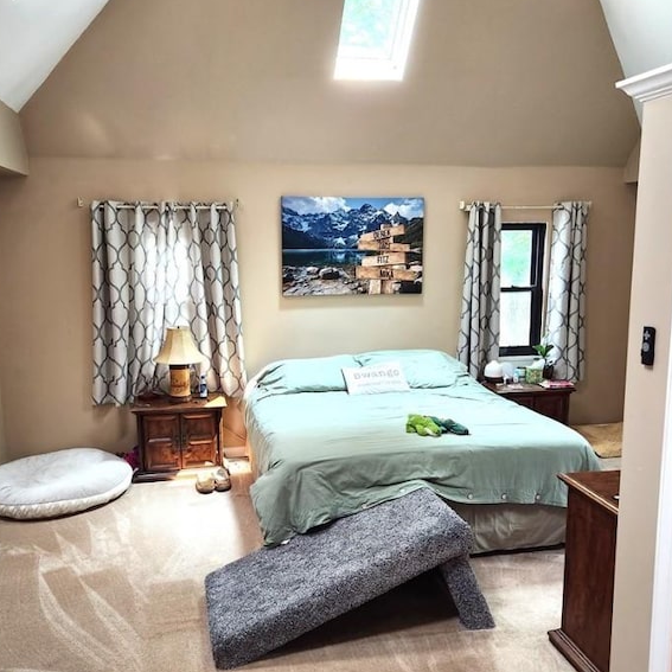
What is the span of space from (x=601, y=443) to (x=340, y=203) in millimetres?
2899

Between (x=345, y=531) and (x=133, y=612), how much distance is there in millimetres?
1072

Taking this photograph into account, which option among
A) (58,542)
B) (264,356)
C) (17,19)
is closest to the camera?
(17,19)

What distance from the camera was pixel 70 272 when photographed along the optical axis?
5.06 meters

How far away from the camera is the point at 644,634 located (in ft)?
7.13

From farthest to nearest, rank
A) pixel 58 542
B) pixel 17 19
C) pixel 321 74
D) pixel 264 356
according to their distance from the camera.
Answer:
1. pixel 264 356
2. pixel 321 74
3. pixel 58 542
4. pixel 17 19

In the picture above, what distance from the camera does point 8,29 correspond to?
326 cm

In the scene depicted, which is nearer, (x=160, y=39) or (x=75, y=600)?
(x=75, y=600)

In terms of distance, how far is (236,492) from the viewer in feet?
15.5

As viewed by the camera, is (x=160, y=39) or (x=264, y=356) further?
(x=264, y=356)

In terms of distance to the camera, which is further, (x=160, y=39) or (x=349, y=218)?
(x=349, y=218)

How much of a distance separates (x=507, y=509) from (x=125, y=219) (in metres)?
3.36

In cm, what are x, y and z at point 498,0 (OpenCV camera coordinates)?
(103, -212, 436)

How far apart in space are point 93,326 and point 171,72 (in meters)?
1.90

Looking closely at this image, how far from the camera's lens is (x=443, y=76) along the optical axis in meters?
4.82

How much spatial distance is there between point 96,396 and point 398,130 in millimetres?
3041

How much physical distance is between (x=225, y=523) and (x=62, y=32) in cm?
305

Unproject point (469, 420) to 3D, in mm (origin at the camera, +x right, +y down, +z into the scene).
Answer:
(827, 521, 4211)

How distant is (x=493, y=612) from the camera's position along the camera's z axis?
3.20 m

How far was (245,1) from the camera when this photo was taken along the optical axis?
4107 millimetres

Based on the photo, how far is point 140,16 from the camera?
13.4 feet

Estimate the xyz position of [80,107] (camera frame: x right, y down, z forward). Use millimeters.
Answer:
(-1735, -1549, 4605)

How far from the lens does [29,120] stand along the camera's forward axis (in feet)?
15.2
